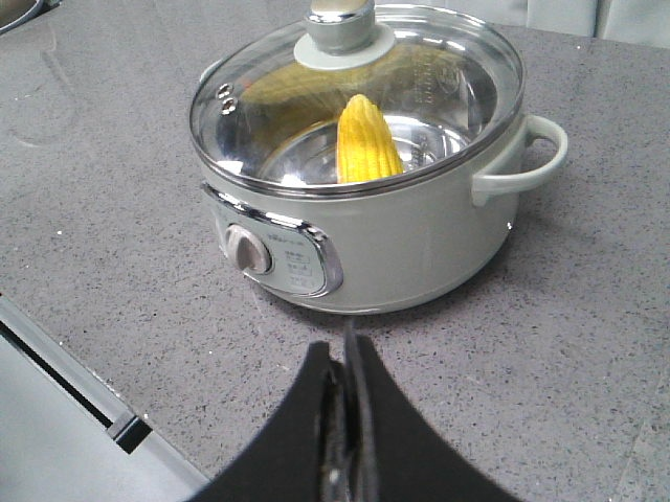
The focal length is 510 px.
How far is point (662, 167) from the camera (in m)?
0.463
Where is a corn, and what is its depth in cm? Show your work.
Pixel: (369, 140)
Opposite edges: (337, 140), (391, 135)
Size in the image = sqrt((391 - 337)^2 + (140 - 135)^2) = 54 px
Actual size ≈ 4.4 cm
Distance from the camera = focal length * actual size / size in the image = 510 * 4.4 / 54 = 41.6 cm
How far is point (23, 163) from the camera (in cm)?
63.8
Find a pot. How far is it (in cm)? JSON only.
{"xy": [366, 221], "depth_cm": 30.8}
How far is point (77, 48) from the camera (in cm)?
86.7
